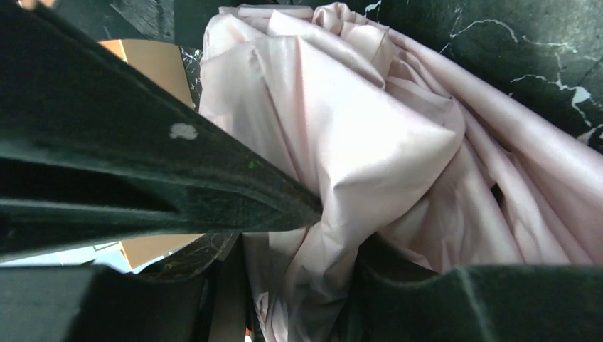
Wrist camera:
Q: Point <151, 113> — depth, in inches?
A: Maybe 1.9 in.
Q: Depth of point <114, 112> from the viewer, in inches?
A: 1.7 in from the camera.
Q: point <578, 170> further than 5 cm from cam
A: yes
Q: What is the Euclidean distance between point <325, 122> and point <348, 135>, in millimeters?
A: Best guess: 7 mm.
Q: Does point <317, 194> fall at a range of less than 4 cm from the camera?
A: no
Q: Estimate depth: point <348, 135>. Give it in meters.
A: Somewhere near 0.076 m.
